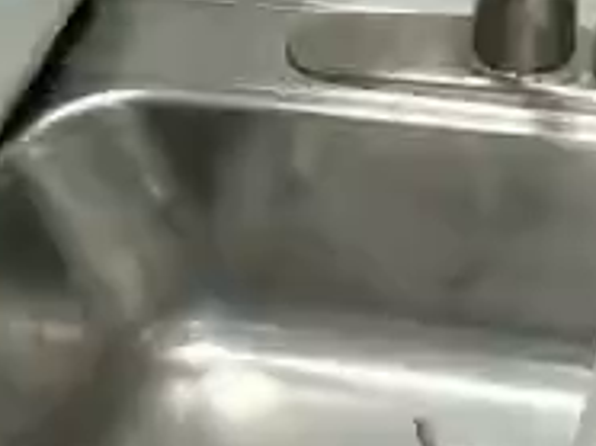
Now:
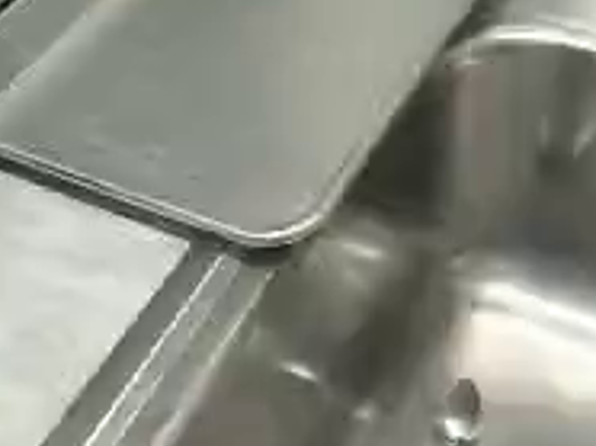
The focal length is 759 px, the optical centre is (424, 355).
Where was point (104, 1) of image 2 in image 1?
out of view
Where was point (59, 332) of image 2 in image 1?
out of view
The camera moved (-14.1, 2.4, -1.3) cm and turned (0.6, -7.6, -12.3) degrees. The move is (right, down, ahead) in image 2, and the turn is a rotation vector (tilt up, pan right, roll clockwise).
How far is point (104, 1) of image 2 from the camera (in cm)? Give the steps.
Same point in image 1: out of view, so can't triangulate
Estimated depth: about 45.6 cm
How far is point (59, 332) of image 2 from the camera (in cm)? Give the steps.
Same point in image 1: out of view, so can't triangulate
Estimated depth: about 34.5 cm
